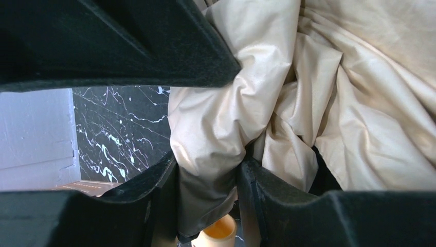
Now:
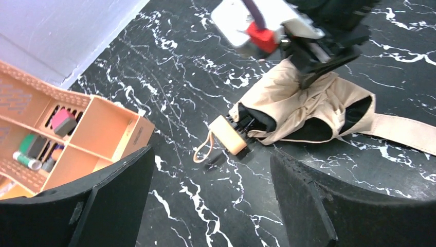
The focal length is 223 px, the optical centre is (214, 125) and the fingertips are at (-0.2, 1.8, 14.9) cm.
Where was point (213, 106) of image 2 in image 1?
[164, 136]
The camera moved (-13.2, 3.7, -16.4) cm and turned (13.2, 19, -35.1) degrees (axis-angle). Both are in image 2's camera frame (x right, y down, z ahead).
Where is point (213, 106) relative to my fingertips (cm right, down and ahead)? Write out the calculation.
In image 1: (164, 136)
Lens distortion: small
Without the rotation = (164, 136) rotated by (-13.2, -19, 35.1) degrees = (66, 130)
Shift in x = 66 − 213 = -147 px
Pixels from centre = 66 − 214 = -148 px
Depth = (focal length × move right − pixels from centre × move ahead) / shift = (223 × (-13.2) − (-148) × (-16.4)) / (-147) = (-2943.6 − 2427.2) / (-147) = -5370.8 / (-147) = 36.5 cm
Right of the camera = (x − centre x) × depth / focal length = (213 − 214) × 36.5 / 223 = -0.2 cm
Down from the camera = (y − centre y) × depth / focal length = (106 − 125) × 36.5 / 223 = -3.1 cm
From the fingertips = (right, down, depth) − fingertips = (-0.2, -3.1, 36.5) − (-0.2, 1.8, 14.9) = (0.0, -4.9, 21.6) cm
If I closed now, would that point be between the fingertips? no
